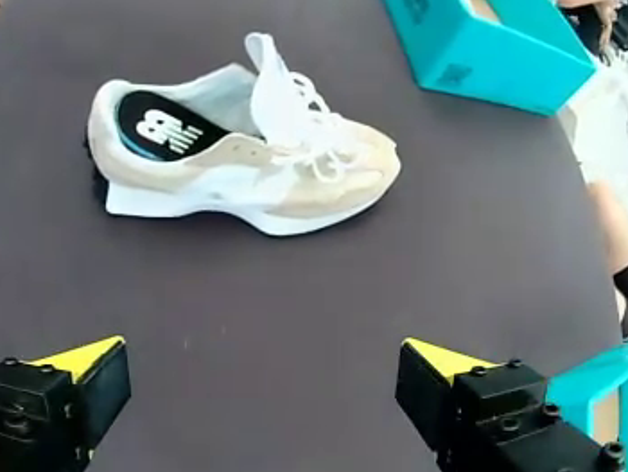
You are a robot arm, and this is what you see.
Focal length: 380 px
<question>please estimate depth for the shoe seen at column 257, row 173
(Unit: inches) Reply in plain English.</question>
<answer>11.1 inches or so.</answer>
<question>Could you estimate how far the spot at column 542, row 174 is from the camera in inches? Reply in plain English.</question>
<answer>That's 19.8 inches.</answer>
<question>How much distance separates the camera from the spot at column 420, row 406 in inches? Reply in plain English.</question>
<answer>Approximately 3.7 inches.</answer>
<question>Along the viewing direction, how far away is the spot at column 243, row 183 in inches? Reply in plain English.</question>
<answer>11.3 inches.</answer>
